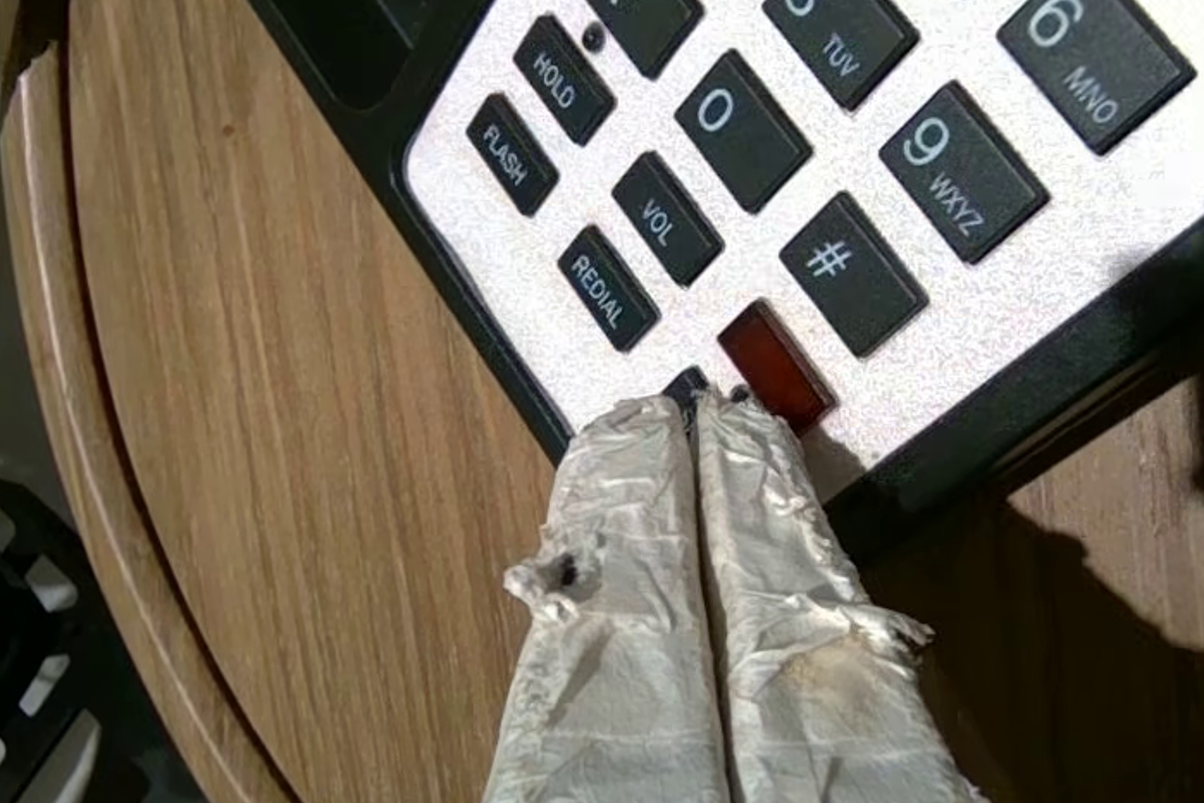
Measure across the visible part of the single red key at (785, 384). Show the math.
Physical size: about 1.5 cm
Edge pixels: (739, 318), (814, 425)
Size in the image = sqrt((814 - 739)^2 + (425 - 318)^2) = 131 px
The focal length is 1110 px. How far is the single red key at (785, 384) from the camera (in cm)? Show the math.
Distance = focal length * physical size / size in the image = 1110 * 1.5 / 131 = 12.7 cm
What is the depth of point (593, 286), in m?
0.140
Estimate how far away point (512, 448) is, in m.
0.196
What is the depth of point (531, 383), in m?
0.153
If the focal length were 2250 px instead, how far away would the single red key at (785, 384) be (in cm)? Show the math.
Distance = focal length * physical size / size in the image = 2250 * 1.5 / 131 = 25.8 cm
